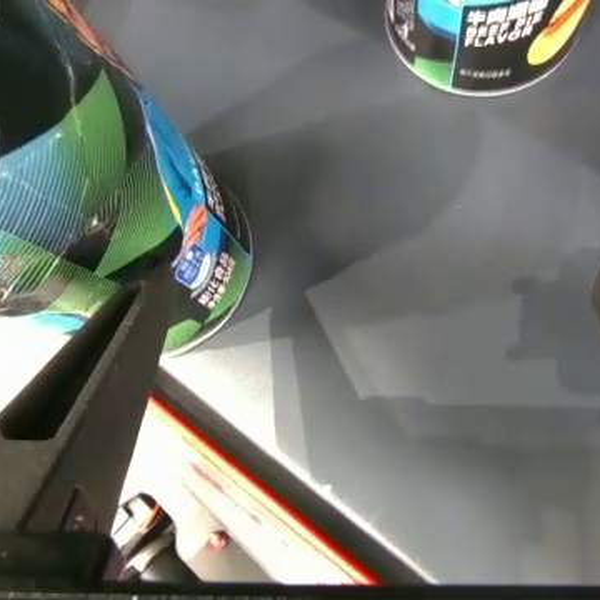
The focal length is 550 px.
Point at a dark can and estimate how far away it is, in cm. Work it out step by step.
Location: (480, 47)
Endpoints: (394, 48), (570, 48)
Size in pixels = 570 - 394 = 176 px
Actual size: about 5.3 cm
Depth = focal length * actual size / size in pixels = 550 * 5.3 / 176 = 16.6 cm
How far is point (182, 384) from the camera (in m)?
0.16
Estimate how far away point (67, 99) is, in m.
0.09
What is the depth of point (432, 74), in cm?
16.9
